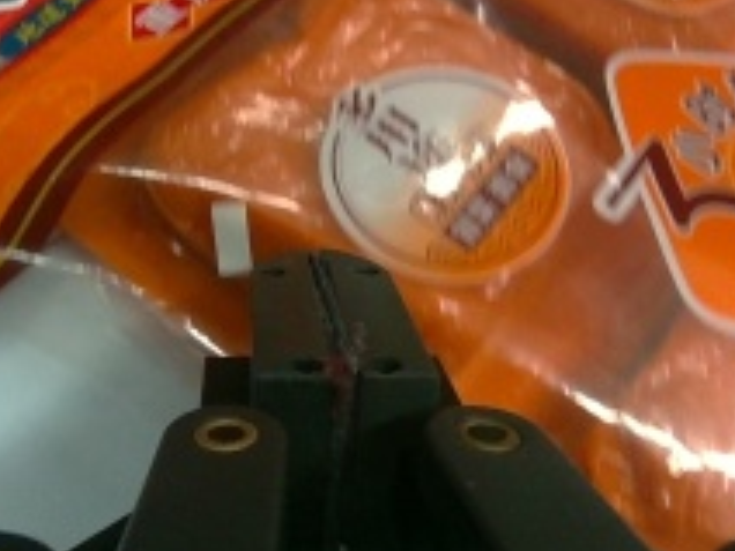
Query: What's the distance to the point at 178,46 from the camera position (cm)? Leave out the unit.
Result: 10.4
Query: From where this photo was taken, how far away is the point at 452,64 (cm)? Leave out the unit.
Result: 11.2
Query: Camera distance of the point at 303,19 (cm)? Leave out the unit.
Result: 11.1
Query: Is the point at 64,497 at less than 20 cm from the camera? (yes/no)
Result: Yes
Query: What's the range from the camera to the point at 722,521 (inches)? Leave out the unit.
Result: 4.0
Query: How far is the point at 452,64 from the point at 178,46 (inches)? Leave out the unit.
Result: 1.5
